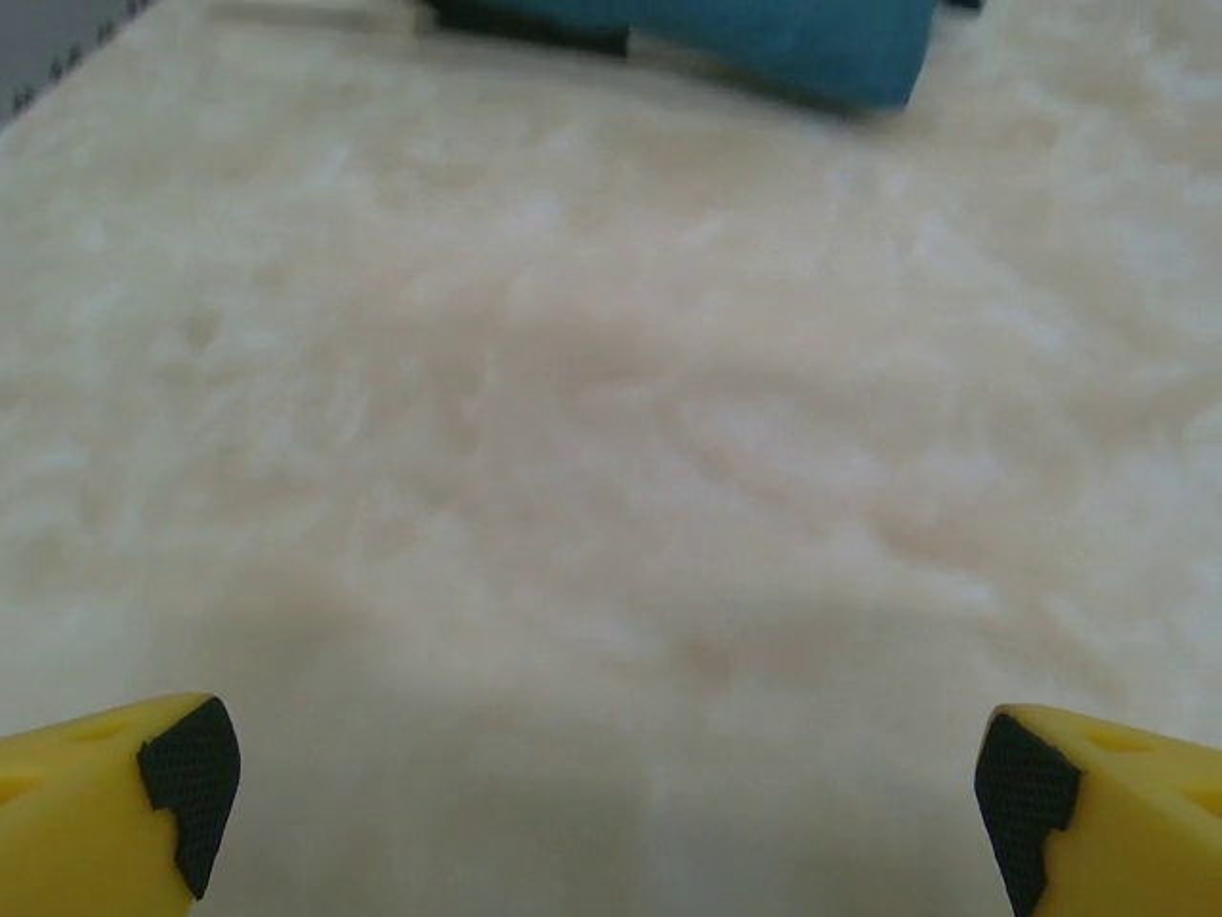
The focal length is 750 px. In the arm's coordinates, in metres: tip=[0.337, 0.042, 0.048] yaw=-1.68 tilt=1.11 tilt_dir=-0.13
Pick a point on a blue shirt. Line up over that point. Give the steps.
Blue shirt: at (762, 42)
Spot straight below the gripper: (595, 811)
Error right in the image ≈ 0.048 m
Error up in the image ≈ 0.213 m
Image right, in the arm's axes = (cos(yaw), sin(yaw)) = (cos(-1.68), sin(-1.68)) = (-0.109, -0.994)
Image up, in the arm's axes = (-sin(yaw), cos(yaw)) = (0.994, -0.109)
Move = error right × image right + error up × image up = 0.048 × (-0.109, -0.994) + 0.213 × (0.994, -0.109) = (0.206, -0.071) m
Target = tip + move = (0.337, 0.042) + (0.206, -0.071) = (0.543, -0.029) m
Length of the move = √(0.206² + (-0.071)²) = 0.218 m
Lined up before the move (within 0.02 m)? 0.218 ≥ 0.02, so no
